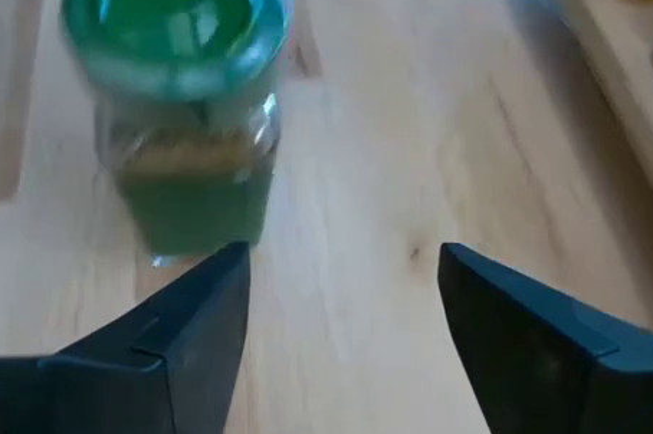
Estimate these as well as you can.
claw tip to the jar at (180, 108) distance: 5.1 cm
